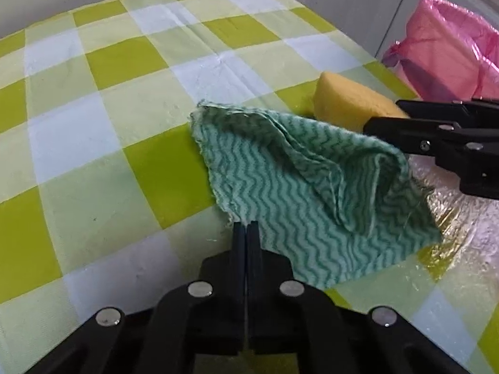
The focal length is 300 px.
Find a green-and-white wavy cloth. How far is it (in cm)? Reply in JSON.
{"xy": [336, 202], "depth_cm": 14.6}
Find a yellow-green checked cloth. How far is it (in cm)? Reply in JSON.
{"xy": [36, 186], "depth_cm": 13.7}
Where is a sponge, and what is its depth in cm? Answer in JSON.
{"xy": [347, 104], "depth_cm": 15.6}
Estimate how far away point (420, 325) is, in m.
0.12
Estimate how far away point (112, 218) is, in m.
0.14
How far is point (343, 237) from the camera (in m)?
0.14
